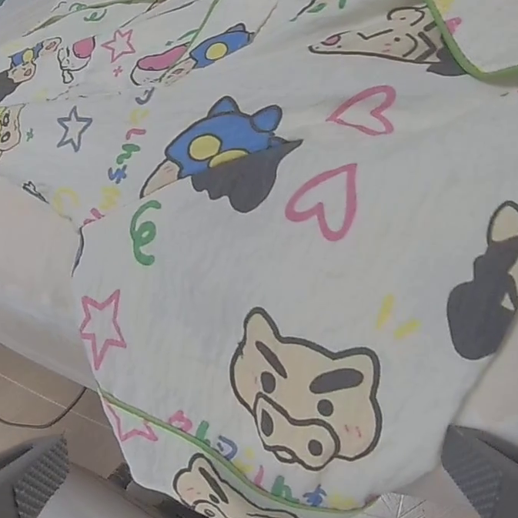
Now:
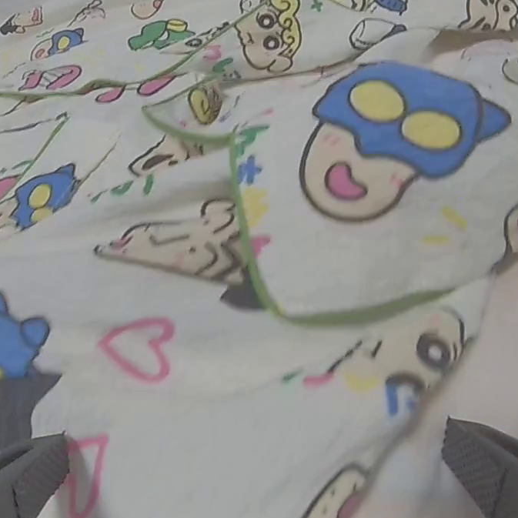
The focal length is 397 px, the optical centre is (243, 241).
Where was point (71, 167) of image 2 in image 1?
[240, 26]
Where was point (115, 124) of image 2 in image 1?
out of view
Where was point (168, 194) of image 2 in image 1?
[360, 6]
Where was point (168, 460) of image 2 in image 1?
[426, 168]
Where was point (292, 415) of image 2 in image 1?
[515, 123]
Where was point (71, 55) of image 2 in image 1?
out of view
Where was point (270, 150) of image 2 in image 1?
out of view
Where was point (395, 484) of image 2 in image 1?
out of view
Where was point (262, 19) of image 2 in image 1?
out of view
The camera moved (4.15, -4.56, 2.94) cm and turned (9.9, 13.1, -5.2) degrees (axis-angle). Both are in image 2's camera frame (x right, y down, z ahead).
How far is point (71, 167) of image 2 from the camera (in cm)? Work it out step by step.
Same point in image 1: (240, 26)
Lens distortion: too large to triangulate
Estimated depth: about 17.1 cm
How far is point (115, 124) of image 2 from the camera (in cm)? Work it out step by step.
Same point in image 1: out of view, so can't triangulate
Estimated depth: about 18.3 cm
